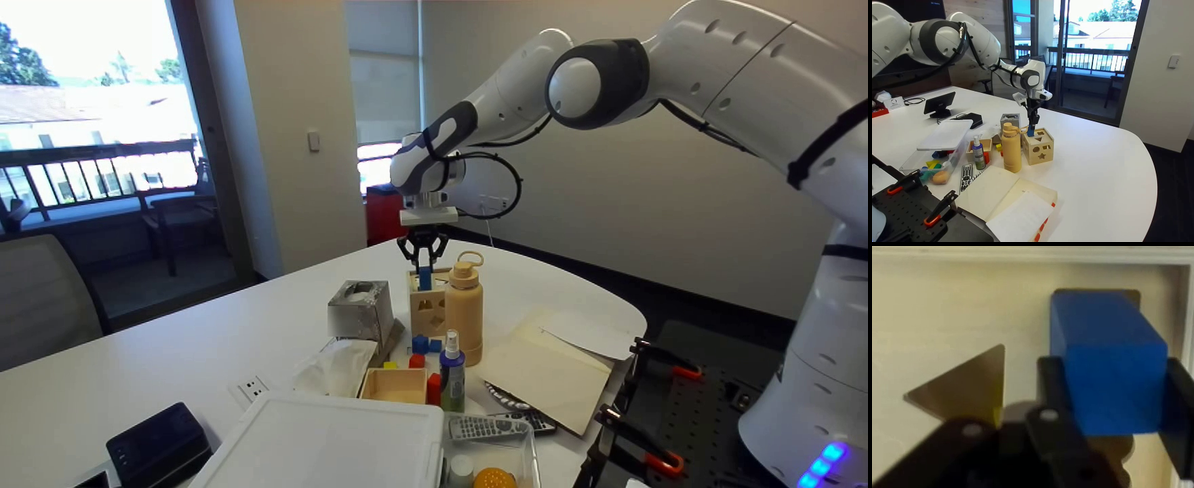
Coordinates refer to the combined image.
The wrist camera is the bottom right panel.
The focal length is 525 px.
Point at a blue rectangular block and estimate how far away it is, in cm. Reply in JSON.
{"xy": [1102, 322], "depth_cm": 17.0}
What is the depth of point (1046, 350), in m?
0.217
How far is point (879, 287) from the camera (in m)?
0.203
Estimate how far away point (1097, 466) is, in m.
0.100
